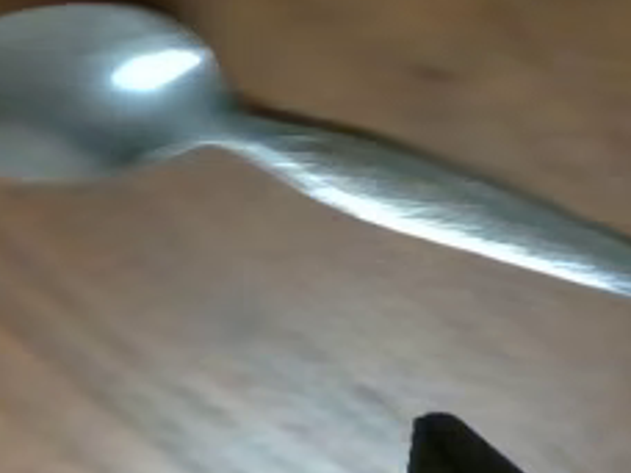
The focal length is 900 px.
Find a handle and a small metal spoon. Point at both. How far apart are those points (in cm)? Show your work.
Handle: pixel (355, 172), depth ≈ 13.8 cm
Small metal spoon: pixel (73, 92), depth ≈ 12.8 cm
Gap in the image plane ≈ 4.3 cm
Depth gap = 13.8 − 12.8 = 1.0 cm
Total distance = √(gap in the image plane² + depth gap²) = √(4.3² + 1.0²) = 4.4 cm
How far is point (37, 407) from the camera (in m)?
0.155
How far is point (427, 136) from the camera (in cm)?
13.6
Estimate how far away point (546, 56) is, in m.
0.131
